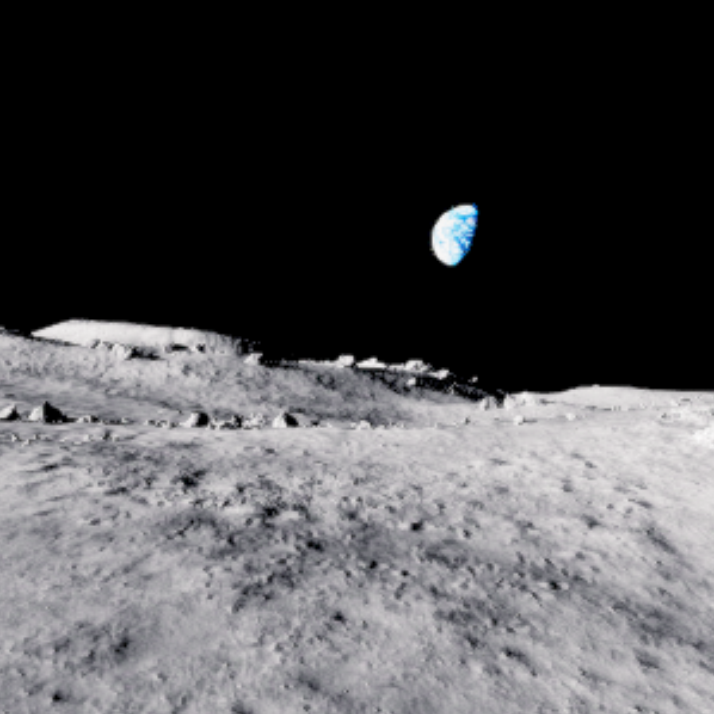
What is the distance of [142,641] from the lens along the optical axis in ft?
36.6

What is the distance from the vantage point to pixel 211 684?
10.0m

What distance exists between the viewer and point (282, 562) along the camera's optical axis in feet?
49.6

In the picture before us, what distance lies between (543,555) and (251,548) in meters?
6.03

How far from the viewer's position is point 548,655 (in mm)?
11140

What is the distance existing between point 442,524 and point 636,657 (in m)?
8.13

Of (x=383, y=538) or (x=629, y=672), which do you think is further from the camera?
(x=383, y=538)

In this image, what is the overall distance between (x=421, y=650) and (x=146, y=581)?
5.00 meters

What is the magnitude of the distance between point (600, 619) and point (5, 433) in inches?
1400

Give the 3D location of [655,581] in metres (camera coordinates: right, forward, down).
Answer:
(5.91, 14.40, 4.43)

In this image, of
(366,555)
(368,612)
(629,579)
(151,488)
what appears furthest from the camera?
(151,488)

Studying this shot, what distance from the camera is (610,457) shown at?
91.9 ft

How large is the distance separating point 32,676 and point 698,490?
60.9 feet

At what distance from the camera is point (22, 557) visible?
14739mm

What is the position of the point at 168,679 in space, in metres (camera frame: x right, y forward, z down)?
(-2.19, 10.08, 3.95)

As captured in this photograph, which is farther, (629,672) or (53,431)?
(53,431)

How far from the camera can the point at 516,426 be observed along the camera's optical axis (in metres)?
39.8

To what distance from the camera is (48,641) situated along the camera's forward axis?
11.0 metres

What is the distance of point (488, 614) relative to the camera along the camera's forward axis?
41.4 feet

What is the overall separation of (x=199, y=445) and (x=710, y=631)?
26.8 meters

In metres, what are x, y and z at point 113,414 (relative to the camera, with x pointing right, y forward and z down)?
(-21.00, 73.78, 5.12)

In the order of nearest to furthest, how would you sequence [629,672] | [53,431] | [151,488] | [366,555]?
[629,672] < [366,555] < [151,488] < [53,431]

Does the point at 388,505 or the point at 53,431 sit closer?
the point at 388,505
